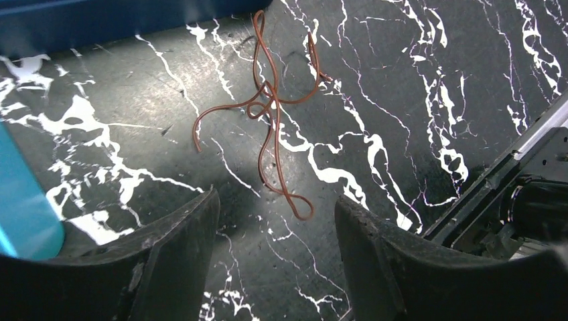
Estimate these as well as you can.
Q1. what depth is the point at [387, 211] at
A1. 24.9 cm

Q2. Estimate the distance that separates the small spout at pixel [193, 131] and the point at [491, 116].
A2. Not in view

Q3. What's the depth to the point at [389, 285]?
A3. 7.6 cm

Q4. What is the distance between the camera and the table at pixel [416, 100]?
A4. 25.0 cm

